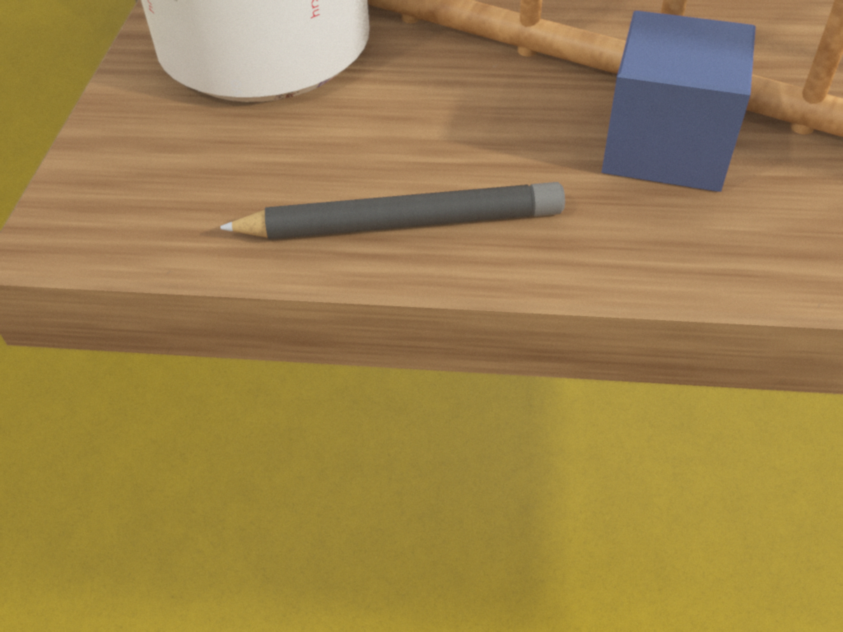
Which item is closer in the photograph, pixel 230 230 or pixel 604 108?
pixel 230 230

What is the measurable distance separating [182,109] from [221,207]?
0.05m

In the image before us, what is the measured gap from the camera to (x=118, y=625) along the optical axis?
102.0 centimetres

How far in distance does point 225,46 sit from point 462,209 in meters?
0.09

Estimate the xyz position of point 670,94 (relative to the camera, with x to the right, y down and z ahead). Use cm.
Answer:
(6.4, -5.7, 22.7)

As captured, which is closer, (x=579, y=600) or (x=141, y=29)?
(x=141, y=29)

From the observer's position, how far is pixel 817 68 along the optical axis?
0.808ft

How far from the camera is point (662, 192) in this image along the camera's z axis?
246 mm

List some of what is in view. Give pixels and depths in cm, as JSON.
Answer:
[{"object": "block", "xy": [679, 99], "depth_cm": 22.7}]

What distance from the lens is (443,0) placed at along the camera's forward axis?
0.972 ft

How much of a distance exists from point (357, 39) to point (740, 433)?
1.02m

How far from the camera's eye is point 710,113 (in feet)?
0.75

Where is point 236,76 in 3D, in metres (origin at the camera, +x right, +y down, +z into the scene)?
(-0.056, -0.073, 0.266)

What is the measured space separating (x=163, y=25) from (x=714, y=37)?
159mm

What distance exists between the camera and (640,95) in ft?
0.75

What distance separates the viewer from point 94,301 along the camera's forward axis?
9.20 inches

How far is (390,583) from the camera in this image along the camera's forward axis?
104.6cm

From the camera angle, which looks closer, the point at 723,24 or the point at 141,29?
the point at 723,24
